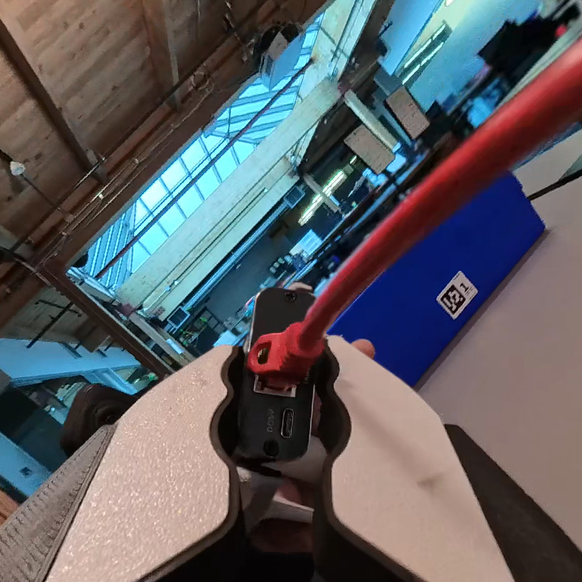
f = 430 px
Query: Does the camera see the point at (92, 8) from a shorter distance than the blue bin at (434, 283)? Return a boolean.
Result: False
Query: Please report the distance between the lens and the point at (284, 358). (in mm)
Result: 110 millimetres
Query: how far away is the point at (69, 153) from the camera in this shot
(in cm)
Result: 493.7 centimetres
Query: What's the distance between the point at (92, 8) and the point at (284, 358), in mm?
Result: 4709 millimetres
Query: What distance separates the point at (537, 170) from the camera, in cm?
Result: 73.3 centimetres
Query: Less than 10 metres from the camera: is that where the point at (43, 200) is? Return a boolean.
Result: True
